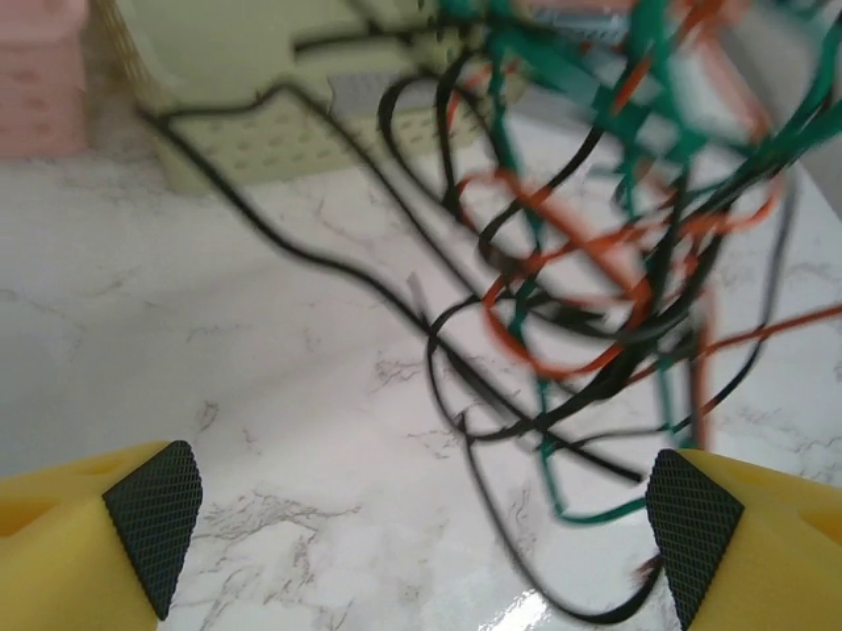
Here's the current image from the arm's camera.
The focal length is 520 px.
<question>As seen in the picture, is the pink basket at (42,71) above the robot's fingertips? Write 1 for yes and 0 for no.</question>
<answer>1</answer>
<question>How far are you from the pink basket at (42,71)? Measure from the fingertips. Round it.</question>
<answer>approximately 8 in</answer>
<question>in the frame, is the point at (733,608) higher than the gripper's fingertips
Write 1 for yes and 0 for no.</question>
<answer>0</answer>
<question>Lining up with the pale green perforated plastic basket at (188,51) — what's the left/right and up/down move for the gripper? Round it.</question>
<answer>5 in left, 2 in up</answer>
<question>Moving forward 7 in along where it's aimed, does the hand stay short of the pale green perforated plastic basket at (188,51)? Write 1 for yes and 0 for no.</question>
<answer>1</answer>
